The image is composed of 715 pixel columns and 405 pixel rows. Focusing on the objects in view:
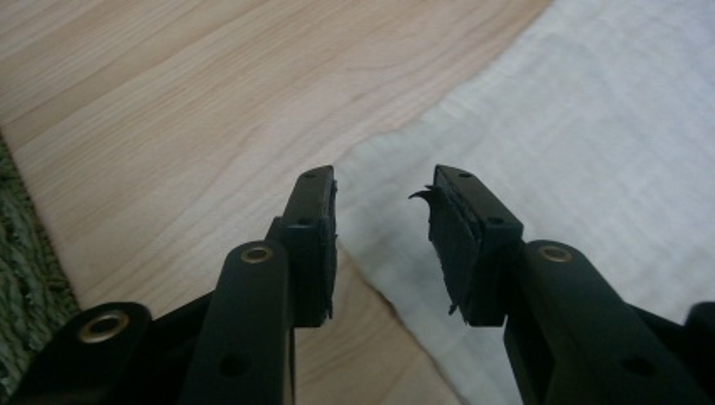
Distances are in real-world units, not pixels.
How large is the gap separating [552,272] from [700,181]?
110 mm

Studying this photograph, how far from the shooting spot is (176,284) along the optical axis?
0.138 m

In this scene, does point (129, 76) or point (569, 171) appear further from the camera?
point (129, 76)

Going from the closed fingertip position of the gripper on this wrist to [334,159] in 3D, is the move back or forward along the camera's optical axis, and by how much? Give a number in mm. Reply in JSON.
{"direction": "forward", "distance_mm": 33}

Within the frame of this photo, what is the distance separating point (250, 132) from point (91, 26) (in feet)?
0.328

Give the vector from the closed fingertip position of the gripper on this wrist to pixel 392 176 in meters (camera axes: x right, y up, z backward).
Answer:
(0.003, 0.016, -0.029)

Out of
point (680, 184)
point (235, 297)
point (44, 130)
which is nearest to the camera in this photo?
point (235, 297)

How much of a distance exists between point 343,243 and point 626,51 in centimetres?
13.9

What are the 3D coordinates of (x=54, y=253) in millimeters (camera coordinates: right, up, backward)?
(-120, -21, -144)

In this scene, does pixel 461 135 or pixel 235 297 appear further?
pixel 461 135

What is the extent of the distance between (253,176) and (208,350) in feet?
0.331

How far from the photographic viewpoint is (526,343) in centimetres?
7.1

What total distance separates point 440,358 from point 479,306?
0.051 metres

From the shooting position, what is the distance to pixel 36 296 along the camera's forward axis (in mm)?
125

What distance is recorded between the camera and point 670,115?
0.139 m

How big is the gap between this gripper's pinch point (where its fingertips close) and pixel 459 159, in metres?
0.047

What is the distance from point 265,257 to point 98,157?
12.6cm

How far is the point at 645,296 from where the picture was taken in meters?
0.124

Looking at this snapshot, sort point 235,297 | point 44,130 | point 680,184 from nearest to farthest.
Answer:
point 235,297 → point 680,184 → point 44,130

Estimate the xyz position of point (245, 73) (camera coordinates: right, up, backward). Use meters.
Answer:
(-0.048, 0.056, -0.158)

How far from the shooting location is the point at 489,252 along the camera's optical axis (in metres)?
0.078

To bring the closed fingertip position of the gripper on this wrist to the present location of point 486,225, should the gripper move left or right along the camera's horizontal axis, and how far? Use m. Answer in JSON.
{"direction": "right", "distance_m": 0.017}

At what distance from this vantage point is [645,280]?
0.410 feet

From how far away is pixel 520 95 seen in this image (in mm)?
145

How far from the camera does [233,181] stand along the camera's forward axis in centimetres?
14.6

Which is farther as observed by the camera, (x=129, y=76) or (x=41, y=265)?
(x=129, y=76)

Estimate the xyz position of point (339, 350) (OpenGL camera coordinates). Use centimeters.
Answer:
(-0.6, -5.2, -12.8)
